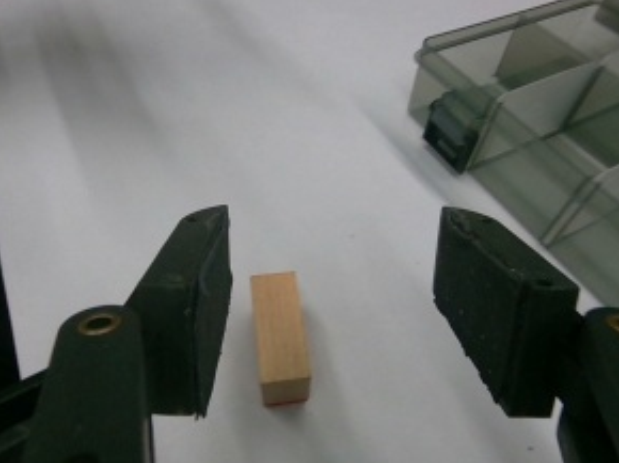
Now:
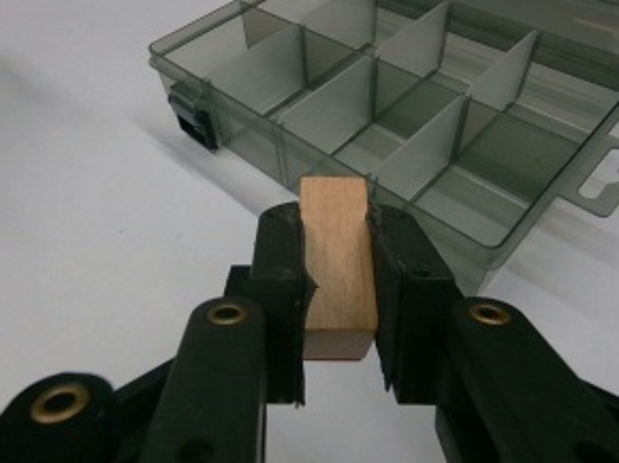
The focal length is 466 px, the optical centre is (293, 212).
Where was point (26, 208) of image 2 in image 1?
[245, 175]
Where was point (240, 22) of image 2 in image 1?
[508, 36]
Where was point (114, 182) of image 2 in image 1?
[341, 175]
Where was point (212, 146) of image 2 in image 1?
[459, 168]
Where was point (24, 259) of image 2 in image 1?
[242, 233]
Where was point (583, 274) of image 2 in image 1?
out of view
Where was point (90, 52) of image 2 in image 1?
[313, 18]
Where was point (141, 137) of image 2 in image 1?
[371, 132]
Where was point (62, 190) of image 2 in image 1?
[284, 167]
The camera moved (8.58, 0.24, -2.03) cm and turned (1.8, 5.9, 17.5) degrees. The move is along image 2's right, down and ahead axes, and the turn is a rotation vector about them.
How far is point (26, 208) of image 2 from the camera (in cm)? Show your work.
Same point in image 1: (245, 175)
Lens distortion: small
Corrected for the turn = (245, 175) rotated by (-1.8, -5.9, -17.5) degrees = (190, 213)
Disparity in x = 190 - 26 = 164 px
Pixels from centre = 190 - 293 = -103 px
Depth = (focal length * move right - pixels from centre * move ahead) / disparity = (466 * 8.58 - (-103) * (-2.03)) / 164 = (3998.28 - 209.09) / 164 = 3789.19 / 164 = 23.1 cm
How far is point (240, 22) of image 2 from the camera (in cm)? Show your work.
Same point in image 1: (508, 36)
Lens distortion: small
Corrected for the turn = (508, 36) rotated by (-1.8, -5.9, -17.5) degrees = (394, 11)
Disparity in x = 394 - 240 = 154 px
Pixels from centre = 394 - 293 = 101 px
Depth = (focal length * move right - pixels from centre * move ahead) / disparity = (466 * 8.58 - 101 * (-2.03)) / 154 = (3998.28 - (-205.03)) / 154 = 4203.31 / 154 = 27.3 cm
